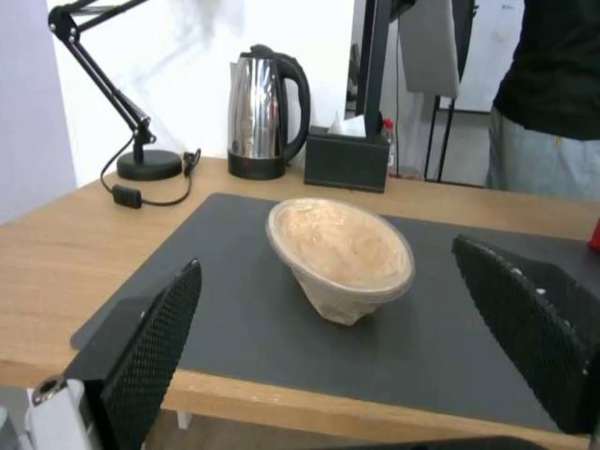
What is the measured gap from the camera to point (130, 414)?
73mm

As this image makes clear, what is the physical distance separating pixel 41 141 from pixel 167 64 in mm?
381

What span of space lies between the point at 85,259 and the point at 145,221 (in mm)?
118

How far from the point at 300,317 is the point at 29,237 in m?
0.398

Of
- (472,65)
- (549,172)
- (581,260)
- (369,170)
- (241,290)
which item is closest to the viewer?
(241,290)

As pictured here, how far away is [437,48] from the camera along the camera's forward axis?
63.15 inches

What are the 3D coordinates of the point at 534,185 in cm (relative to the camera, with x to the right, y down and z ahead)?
(77.2, -11.1, 100.5)

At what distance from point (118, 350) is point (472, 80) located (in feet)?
10.166

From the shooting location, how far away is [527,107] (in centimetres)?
98.2

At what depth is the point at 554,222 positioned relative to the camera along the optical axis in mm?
646

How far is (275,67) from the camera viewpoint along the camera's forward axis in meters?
0.706

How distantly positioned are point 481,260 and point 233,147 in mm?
698

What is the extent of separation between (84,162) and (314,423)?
99.6 cm

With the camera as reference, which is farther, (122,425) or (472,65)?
(472,65)

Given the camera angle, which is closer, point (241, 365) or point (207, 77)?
point (241, 365)

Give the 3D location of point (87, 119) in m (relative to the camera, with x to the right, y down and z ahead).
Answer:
(-0.624, -0.245, 0.882)

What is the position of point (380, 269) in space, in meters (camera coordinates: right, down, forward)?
(0.092, 0.034, 0.351)

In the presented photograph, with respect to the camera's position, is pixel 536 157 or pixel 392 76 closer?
pixel 536 157

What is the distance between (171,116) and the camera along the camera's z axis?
0.875m

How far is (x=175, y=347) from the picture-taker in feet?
0.314

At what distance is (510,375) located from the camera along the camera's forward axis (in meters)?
0.282

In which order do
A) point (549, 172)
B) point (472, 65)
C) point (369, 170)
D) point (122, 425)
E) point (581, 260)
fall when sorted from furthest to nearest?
point (472, 65) > point (549, 172) > point (369, 170) > point (581, 260) > point (122, 425)

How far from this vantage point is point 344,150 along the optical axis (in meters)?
0.718
